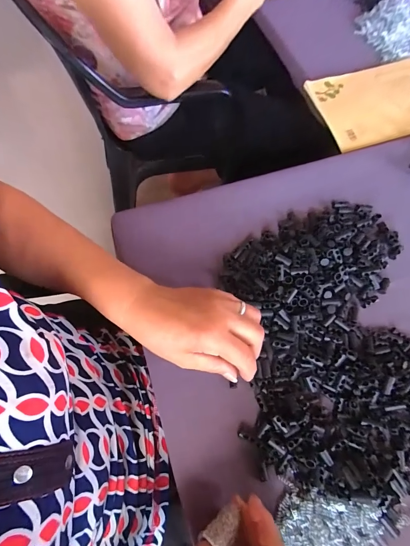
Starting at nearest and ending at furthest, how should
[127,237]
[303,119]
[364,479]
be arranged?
[364,479] < [127,237] < [303,119]

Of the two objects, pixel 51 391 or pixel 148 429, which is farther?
pixel 148 429

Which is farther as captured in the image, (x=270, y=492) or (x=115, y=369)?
(x=115, y=369)

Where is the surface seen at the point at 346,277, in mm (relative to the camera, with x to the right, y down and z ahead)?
(155, 12, 359)

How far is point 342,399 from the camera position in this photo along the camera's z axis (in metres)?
0.306

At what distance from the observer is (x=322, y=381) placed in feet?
1.039

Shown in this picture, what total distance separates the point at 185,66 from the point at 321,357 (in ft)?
1.554

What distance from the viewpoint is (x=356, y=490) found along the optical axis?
26.5 centimetres

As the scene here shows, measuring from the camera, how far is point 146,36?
1.501ft

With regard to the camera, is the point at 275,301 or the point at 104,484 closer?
the point at 104,484

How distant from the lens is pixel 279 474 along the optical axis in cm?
27.7

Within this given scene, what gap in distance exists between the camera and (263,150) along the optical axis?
77.7 centimetres

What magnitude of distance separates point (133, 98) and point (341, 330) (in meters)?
0.496

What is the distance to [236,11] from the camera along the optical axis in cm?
54.3

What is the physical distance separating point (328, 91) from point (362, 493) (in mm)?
546

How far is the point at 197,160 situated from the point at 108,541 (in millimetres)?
739

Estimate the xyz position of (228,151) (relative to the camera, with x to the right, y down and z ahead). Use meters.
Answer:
(0.046, -0.273, 0.761)

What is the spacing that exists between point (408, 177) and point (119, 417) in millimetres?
482

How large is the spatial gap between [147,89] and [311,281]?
1.335 ft

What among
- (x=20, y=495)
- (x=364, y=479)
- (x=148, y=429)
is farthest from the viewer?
(x=148, y=429)

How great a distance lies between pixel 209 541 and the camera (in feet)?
0.687

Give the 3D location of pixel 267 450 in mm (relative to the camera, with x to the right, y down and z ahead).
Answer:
(57, 173, 274)

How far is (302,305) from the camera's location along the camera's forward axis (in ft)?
1.115
